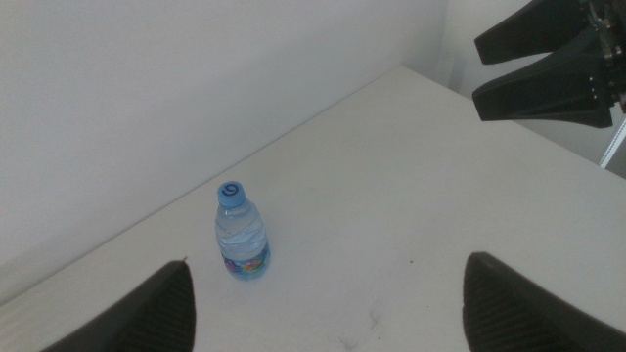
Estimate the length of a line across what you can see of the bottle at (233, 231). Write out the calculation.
Real size ~ 6.2 cm
Edge pixels: (216, 236), (263, 224)
Size in the image = sqrt((263 - 216)**2 + (236 - 224)**2) = 49 px
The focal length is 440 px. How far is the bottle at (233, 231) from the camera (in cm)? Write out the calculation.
Distance from the camera = focal length * real size / size in the image = 440 * 6.2 / 49 = 55.7 cm
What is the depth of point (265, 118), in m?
0.79
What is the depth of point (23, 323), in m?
0.60
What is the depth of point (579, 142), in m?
0.89
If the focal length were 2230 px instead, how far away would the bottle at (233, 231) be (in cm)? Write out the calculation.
Distance from the camera = focal length * real size / size in the image = 2230 * 6.2 / 49 = 282.2 cm
